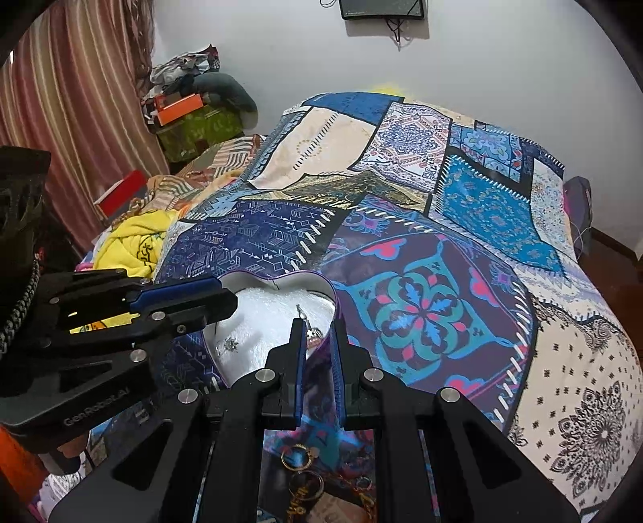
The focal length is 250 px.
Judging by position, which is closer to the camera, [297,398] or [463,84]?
[297,398]

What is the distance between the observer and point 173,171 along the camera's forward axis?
1534 mm

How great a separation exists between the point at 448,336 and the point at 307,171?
0.397m

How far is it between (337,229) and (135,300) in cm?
17.4

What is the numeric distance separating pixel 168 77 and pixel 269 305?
5.728 feet

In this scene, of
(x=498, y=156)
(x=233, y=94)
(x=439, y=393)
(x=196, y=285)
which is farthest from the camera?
(x=233, y=94)

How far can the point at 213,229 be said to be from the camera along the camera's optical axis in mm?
272

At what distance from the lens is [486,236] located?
0.978 ft

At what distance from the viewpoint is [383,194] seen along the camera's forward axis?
0.286 meters

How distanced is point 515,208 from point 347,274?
439 mm

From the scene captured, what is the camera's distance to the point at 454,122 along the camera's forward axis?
0.475m

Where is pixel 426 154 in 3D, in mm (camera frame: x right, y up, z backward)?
(234, 232, -441)

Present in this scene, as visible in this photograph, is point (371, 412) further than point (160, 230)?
No

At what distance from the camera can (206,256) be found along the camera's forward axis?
0.234 metres

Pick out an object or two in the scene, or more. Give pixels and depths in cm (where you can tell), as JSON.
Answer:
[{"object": "patchwork quilt", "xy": [422, 305], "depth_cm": 16.9}, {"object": "silver ring", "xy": [311, 334]}, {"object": "white-lined heart-shaped box", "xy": [277, 281], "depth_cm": 18.2}]

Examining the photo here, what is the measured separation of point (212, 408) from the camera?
0.064 m

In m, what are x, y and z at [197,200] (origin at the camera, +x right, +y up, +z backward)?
(-0.251, 0.141, -0.485)

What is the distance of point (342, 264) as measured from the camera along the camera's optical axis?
0.205m
